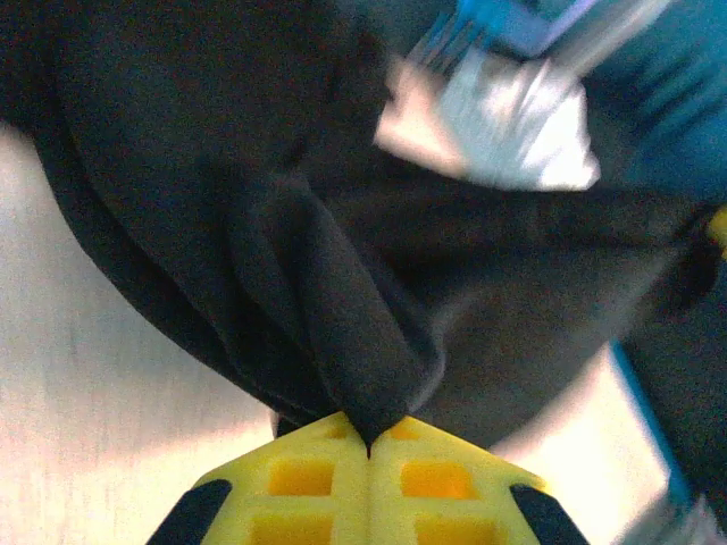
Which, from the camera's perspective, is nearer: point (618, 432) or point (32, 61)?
point (32, 61)

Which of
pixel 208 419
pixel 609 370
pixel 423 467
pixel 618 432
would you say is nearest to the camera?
pixel 423 467

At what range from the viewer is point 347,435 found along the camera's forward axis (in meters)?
0.079

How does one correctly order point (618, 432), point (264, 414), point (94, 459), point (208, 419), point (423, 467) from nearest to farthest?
point (423, 467), point (94, 459), point (208, 419), point (264, 414), point (618, 432)

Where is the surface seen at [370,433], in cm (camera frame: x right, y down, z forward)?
(0.1, 2.8, 7.8)

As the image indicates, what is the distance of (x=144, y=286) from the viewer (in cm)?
26.1

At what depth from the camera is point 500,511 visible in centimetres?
5.6

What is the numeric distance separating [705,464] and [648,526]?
0.183 m

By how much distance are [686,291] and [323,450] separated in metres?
0.345

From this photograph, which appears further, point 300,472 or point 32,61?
point 32,61

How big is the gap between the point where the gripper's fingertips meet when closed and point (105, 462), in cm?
23.0

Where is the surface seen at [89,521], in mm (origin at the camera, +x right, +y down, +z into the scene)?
(-147, 134, 235)

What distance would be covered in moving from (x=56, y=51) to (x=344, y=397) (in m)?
0.352

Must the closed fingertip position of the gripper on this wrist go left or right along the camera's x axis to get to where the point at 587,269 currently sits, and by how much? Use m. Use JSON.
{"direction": "right", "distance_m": 0.141}

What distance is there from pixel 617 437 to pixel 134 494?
1.988ft

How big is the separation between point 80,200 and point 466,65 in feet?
2.109

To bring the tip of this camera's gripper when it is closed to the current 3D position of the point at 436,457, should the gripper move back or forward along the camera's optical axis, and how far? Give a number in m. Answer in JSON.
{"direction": "back", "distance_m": 0.023}

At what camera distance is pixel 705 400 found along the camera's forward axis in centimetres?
65.0

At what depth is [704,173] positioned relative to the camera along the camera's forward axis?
65.4 centimetres

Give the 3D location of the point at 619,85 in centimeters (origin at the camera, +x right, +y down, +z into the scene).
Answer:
(43.4, -31.6, 74.2)

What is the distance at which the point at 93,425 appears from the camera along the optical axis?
25.6 centimetres

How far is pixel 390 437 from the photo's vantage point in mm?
77

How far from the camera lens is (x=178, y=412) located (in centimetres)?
28.7

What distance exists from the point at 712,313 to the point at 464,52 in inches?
21.68

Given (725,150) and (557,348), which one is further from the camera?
(725,150)

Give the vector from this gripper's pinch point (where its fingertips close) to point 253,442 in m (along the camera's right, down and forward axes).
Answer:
(-0.078, 0.085, 0.214)

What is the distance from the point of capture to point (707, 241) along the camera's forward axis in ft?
1.011
